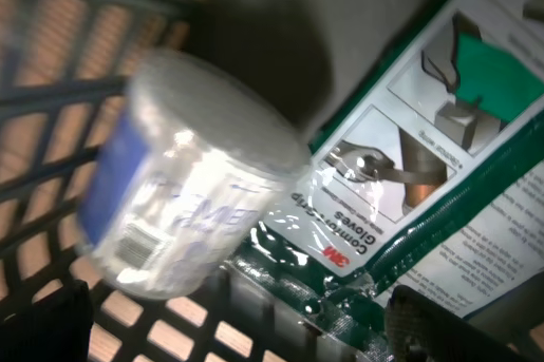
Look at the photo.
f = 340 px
The breadth of the barcode @ (138,244) is about 1.2 centimeters.
The range from the camera to the barcode @ (138,244) is 13.3 centimeters.
